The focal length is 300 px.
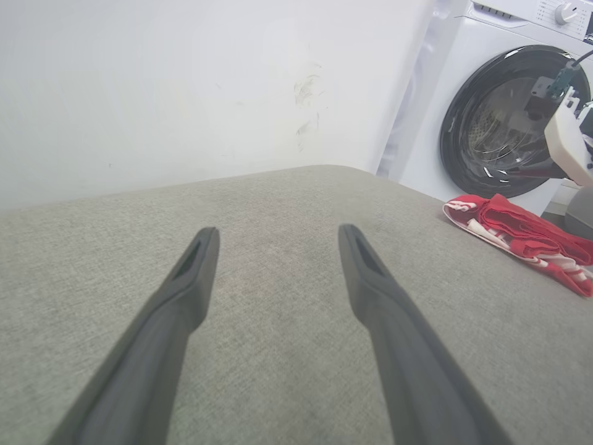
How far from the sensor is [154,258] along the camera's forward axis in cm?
20.6

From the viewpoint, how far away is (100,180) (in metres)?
0.443

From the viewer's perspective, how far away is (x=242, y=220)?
0.280 m

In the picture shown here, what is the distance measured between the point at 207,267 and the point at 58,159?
43.0 cm

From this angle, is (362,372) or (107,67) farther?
(107,67)

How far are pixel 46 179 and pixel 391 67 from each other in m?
0.833

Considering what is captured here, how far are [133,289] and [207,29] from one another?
44.6 centimetres

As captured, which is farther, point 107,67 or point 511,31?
point 511,31

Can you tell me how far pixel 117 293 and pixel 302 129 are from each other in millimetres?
631

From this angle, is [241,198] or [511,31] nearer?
[241,198]

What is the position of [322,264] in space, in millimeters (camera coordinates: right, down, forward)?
(20, 32, 239)

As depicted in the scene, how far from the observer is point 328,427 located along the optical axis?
0.432ft

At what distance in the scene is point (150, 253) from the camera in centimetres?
20.9

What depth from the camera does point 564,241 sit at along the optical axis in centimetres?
33.1

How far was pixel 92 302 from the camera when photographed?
0.161 metres

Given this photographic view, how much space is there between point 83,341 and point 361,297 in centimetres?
13.6

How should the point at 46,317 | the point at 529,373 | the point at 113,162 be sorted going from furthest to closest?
the point at 113,162, the point at 529,373, the point at 46,317

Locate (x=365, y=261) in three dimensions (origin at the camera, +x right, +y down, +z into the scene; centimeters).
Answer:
(2.0, 1.1, 8.9)

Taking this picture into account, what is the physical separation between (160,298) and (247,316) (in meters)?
0.108

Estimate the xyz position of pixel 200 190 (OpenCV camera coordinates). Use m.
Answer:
(-0.104, -0.035, 0.326)

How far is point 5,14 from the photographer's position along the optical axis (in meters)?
0.291

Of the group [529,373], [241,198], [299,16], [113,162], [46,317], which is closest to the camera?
[46,317]

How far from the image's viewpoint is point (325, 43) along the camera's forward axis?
2.148ft
